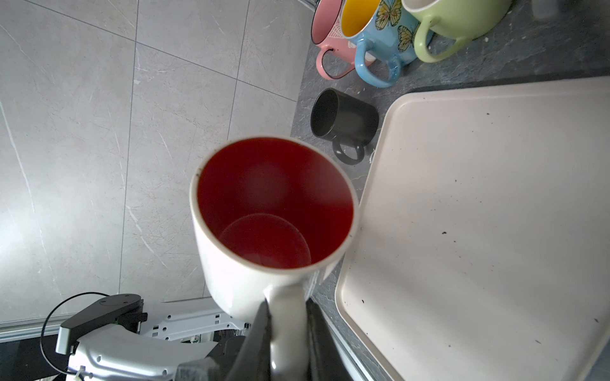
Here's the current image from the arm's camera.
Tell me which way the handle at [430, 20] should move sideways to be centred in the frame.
Left

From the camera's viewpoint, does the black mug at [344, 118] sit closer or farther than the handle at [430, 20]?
Farther

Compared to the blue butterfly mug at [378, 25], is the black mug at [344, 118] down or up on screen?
Down

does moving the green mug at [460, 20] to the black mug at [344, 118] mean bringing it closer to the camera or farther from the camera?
Farther

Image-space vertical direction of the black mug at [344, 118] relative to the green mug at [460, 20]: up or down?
Down

